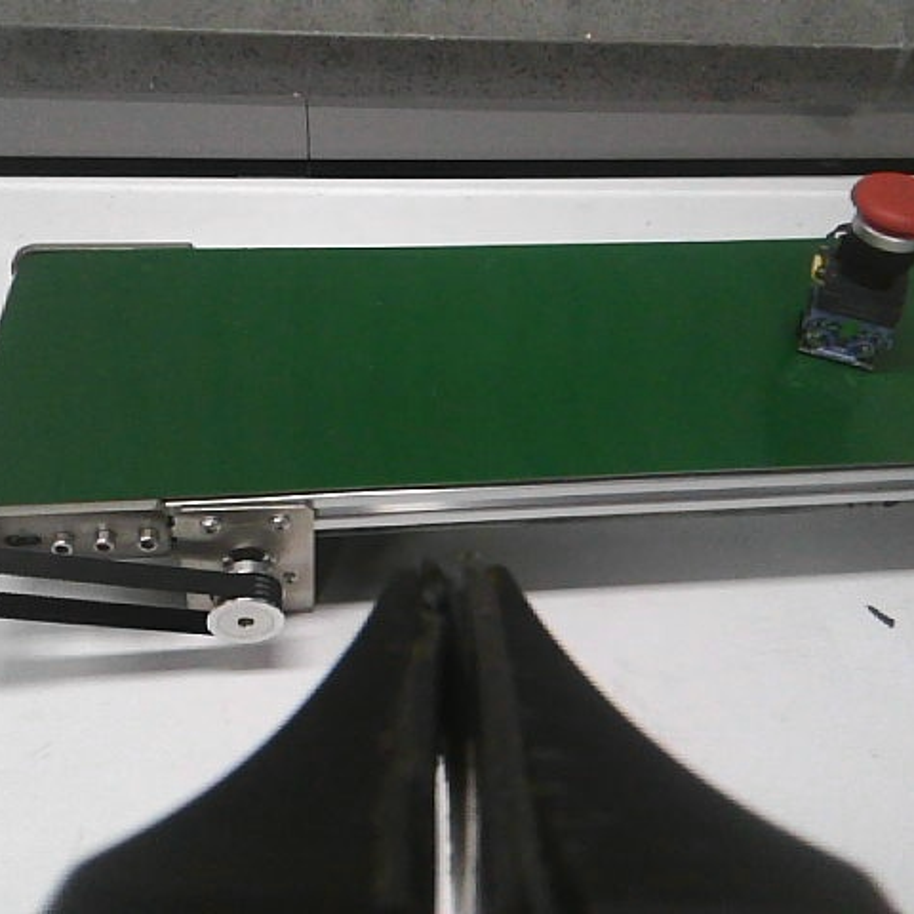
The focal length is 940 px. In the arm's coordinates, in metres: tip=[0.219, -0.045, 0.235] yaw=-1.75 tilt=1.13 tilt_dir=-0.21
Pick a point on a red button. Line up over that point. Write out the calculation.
Red button: at (899, 204)
Where the gripper would land: below the image
Error right in the image: about 0.189 m
Error up in the image: about 0.267 m
Image right, in the arm's axes = (cos(yaw), sin(yaw)) = (cos(-1.75), sin(-1.75)) = (-0.178, -0.984)
Image up, in the arm's axes = (-sin(yaw), cos(yaw)) = (0.984, -0.178)
Move = error right * image right + error up * image up = 0.189 * (-0.178, -0.984) + 0.267 * (0.984, -0.178) = (0.229, -0.234) m
New position = tip + move = (0.219, -0.045) + (0.229, -0.234) = (0.448, -0.279) m
Distance to move = sqrt(0.229^2 + (-0.234)^2) = 0.327 m
Already lined up (within 0.02 m)? 0.327 >= 0.02, so no
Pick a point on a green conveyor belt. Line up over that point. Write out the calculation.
Green conveyor belt: at (151, 372)
Where the gripper would land: below the image
Error right in the image: about -0.104 m
Error up in the image: about 0.220 m
Image right, in the arm's axes = (cos(yaw), sin(yaw)) = (cos(-1.75), sin(-1.75)) = (-0.178, -0.984)
Image up, in the arm's axes = (-sin(yaw), cos(yaw)) = (0.984, -0.178)
Move = error right * image right + error up * image up = -0.104 * (-0.178, -0.984) + 0.220 * (0.984, -0.178) = (0.235, 0.063) m
New position = tip + move = (0.219, -0.045) + (0.235, 0.063) = (0.454, 0.018) m
Distance to move = sqrt(0.235^2 + 0.063^2) = 0.243 m
Already lined up (within 0.02 m)? 0.243 >= 0.02, so no
